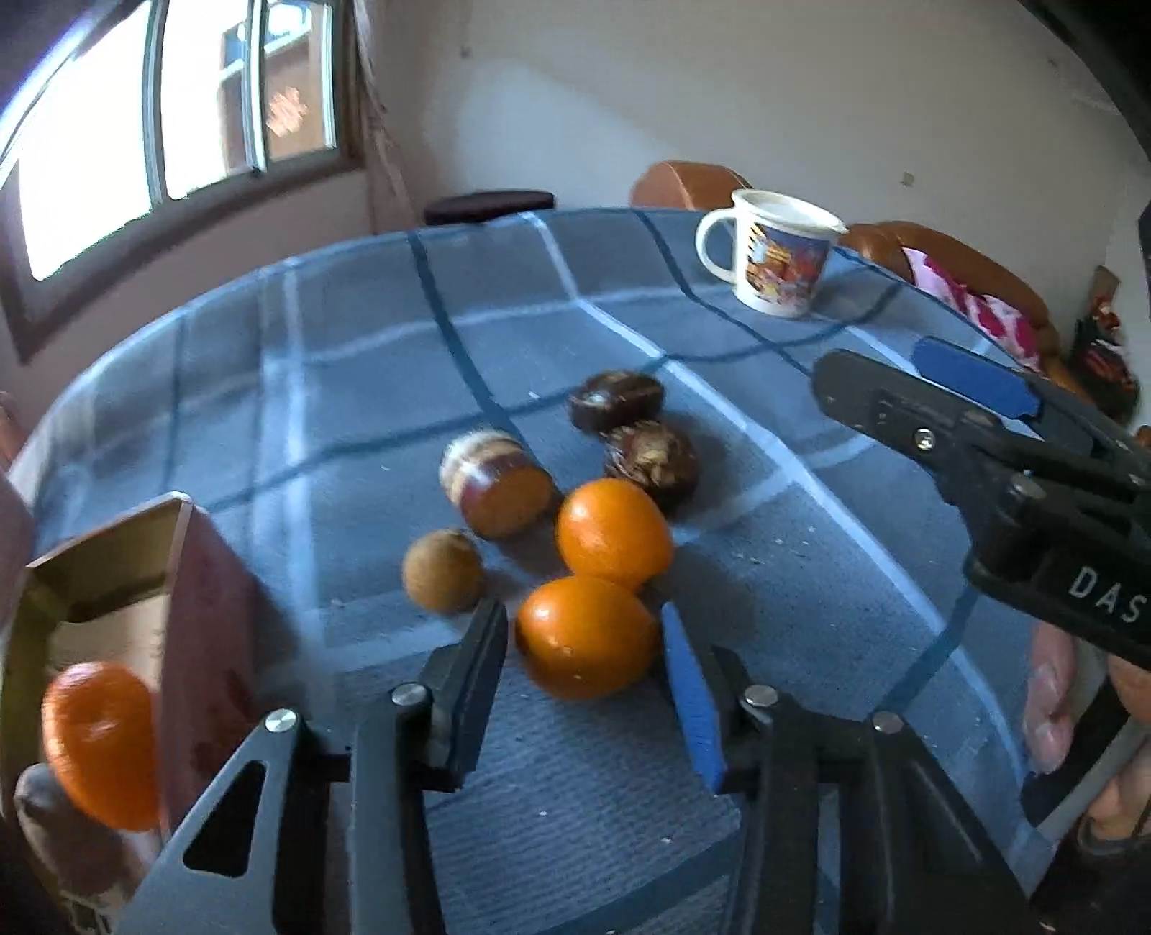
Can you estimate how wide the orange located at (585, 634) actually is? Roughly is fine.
4 centimetres

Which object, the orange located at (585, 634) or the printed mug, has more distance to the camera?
the printed mug

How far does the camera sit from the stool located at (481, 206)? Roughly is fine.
161 centimetres

